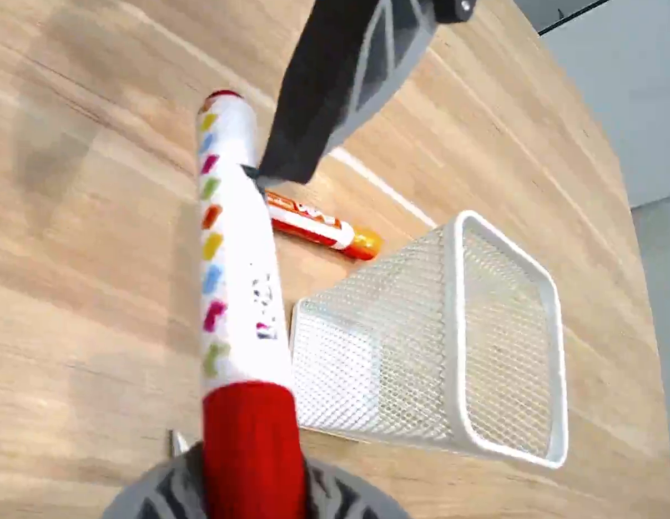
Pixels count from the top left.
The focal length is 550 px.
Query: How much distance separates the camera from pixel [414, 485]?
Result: Estimated at 33.3 cm.
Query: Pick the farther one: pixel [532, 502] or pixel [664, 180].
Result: Pixel [664, 180], by depth.
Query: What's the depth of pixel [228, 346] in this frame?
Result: Maybe 9.2 cm.
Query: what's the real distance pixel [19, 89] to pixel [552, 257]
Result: Just about 55.5 cm.
